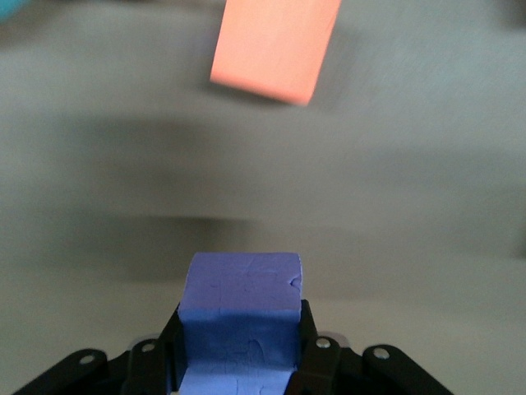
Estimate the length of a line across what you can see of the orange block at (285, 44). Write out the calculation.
Real span ~ 6.1 cm
Opposite edges: (219, 30), (325, 54)
Span in pixels = sqrt((325 - 219)**2 + (54 - 30)**2) = 109 px
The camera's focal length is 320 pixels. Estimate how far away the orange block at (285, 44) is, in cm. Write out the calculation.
Depth = focal length * real span / span in pixels = 320 * 6.1 / 109 = 17.9 cm
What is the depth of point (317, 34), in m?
0.176
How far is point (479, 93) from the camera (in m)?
0.240
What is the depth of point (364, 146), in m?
0.255
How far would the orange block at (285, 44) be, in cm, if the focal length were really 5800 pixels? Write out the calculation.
Depth = focal length * real span / span in pixels = 5800 * 6.1 / 109 = 324.6 cm
